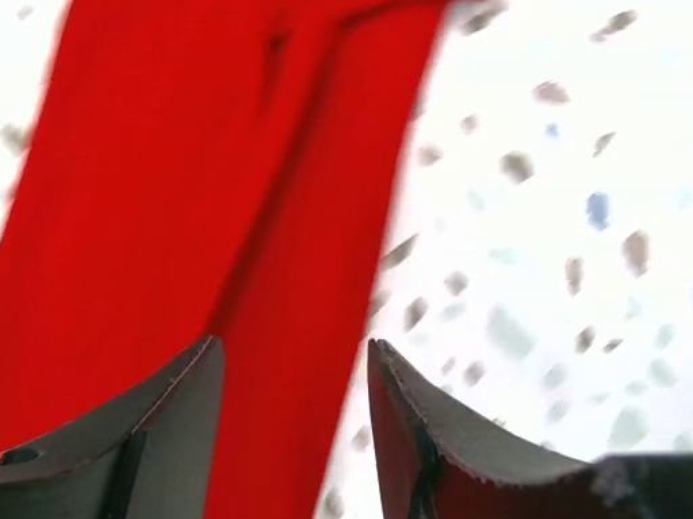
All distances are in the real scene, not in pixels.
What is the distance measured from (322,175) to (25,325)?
183mm

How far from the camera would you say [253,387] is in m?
0.264

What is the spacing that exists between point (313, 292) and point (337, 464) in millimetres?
86

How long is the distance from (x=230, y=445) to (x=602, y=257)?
203 mm

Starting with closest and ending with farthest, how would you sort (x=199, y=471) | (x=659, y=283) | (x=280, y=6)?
(x=199, y=471), (x=659, y=283), (x=280, y=6)

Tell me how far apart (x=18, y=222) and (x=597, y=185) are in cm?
30.2

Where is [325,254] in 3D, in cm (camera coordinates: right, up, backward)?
(-1.1, 0.2, -26.5)

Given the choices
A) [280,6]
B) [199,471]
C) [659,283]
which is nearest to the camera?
[199,471]

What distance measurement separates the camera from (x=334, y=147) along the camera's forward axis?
26.7 centimetres

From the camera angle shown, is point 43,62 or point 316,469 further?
point 43,62

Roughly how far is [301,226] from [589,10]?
0.175 meters

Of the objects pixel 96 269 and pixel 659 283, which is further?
pixel 96 269

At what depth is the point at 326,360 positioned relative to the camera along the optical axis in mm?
263

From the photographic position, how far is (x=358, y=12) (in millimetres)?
268

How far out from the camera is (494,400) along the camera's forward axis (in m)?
0.255

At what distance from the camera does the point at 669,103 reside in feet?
0.831

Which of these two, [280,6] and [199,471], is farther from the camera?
[280,6]

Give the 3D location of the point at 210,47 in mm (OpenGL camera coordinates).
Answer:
(-72, 112, -275)

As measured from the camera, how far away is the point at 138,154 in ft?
0.910

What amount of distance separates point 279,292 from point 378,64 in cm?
12.5

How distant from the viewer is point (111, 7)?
0.927 feet

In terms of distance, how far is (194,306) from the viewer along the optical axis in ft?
0.883

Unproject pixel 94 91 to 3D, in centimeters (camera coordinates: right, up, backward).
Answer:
(-13.8, 9.2, -28.1)
